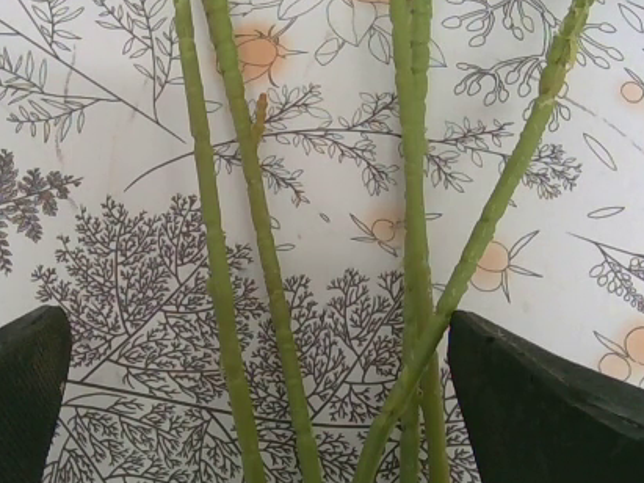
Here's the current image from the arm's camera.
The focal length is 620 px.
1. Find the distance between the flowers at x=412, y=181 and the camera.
17.9 cm
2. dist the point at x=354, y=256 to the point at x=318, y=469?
5.8 cm
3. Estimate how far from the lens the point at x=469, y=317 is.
14.0 cm
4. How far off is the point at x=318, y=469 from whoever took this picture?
15.9 cm
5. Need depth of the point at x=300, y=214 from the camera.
17.6 cm
